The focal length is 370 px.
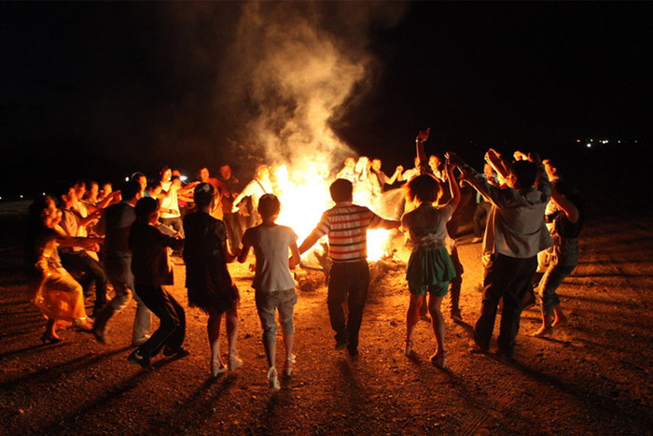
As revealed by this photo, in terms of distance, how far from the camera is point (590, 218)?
39.3 feet

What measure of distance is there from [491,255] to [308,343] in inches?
98.2

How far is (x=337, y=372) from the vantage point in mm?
4086

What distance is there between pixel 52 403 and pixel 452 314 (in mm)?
4860

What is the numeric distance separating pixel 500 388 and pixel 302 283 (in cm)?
385

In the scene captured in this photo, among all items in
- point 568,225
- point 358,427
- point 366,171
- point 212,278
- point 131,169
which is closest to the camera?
point 358,427

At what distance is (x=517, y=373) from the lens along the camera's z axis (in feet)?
13.0

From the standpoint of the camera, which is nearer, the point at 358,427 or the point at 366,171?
the point at 358,427

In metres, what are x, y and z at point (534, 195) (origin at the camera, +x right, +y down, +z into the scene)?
(2.18, -0.23, 3.87)

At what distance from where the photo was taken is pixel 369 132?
133 ft

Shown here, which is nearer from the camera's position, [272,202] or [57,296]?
[272,202]

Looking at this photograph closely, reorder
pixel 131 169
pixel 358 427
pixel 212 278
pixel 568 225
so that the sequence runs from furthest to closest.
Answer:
1. pixel 131 169
2. pixel 568 225
3. pixel 212 278
4. pixel 358 427

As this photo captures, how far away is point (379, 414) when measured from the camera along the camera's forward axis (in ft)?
11.0

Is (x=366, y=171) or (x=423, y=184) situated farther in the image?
(x=366, y=171)

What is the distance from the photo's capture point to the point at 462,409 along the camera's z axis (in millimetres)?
3383

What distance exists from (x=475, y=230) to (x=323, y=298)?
579 cm

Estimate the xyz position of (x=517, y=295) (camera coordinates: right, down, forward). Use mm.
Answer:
(2146, 871, 4160)

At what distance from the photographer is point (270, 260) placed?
146 inches

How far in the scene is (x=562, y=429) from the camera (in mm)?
3086

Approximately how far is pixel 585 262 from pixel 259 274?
750 cm

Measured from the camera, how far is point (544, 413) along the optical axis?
3307 mm

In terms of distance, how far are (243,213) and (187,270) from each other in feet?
18.1

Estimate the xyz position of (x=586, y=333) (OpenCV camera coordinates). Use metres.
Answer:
(3.36, 1.50, 4.79)
